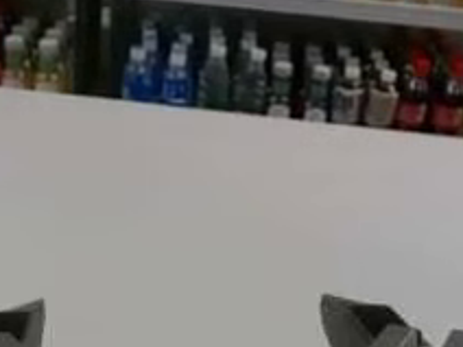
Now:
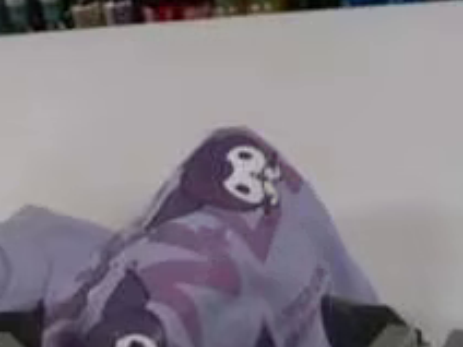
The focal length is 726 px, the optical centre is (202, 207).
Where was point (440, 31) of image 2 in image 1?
[102, 123]
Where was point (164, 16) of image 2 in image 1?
out of view
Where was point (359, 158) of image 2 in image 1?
out of view
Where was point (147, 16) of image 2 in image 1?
out of view
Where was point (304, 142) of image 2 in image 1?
out of view
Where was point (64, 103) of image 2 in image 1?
out of view
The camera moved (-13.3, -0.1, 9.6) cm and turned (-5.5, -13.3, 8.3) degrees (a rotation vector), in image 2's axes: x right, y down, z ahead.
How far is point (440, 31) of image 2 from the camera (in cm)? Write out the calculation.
In image 1: (102, 123)
Lens distortion: small
With the camera's turn undone = (102, 123) rotated by (5.5, 13.3, -8.3) degrees = (254, 55)
Parallax in x = 254 − 440 = -186 px
Pixels from centre = 254 − 202 = 52 px
Depth = (focal length × move right − pixels from centre × move ahead) ÷ parallax = (726 × (-13.3) − 52 × 9.6) ÷ (-186) = (-9655.8 − 499.2) ÷ (-186) = -10155 ÷ (-186) = 54.6 cm
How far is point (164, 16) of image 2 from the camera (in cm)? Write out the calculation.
In image 1: out of view, so can't triangulate
Depth ≈ 145.4 cm
